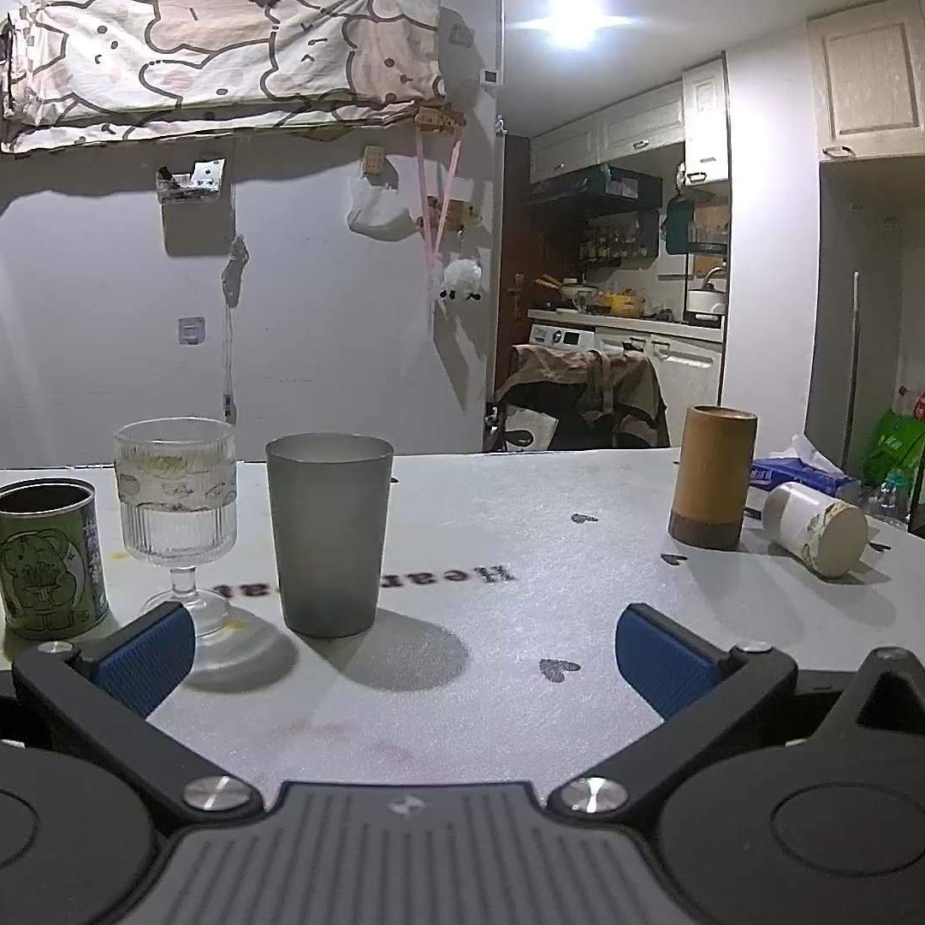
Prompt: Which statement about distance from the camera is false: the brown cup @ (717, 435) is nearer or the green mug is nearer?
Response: the brown cup is nearer

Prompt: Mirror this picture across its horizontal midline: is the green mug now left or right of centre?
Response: left

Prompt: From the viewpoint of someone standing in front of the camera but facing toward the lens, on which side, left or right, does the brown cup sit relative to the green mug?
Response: left

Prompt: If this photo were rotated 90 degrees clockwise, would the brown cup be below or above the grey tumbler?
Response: below

